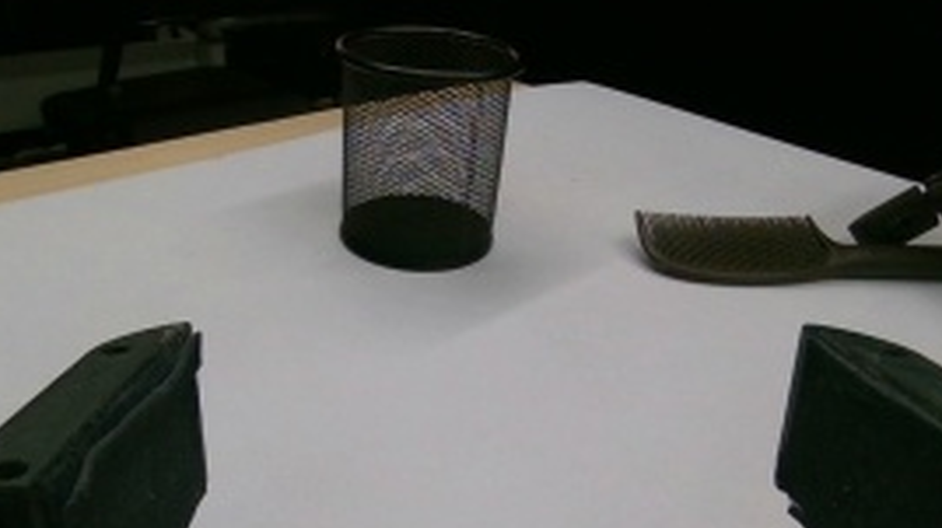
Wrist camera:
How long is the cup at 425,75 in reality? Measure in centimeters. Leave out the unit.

12.6

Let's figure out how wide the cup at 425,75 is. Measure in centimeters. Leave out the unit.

7.5

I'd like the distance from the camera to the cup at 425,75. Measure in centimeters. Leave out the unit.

32.6

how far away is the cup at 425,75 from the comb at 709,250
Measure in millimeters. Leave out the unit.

185

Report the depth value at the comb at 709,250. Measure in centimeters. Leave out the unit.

41.2

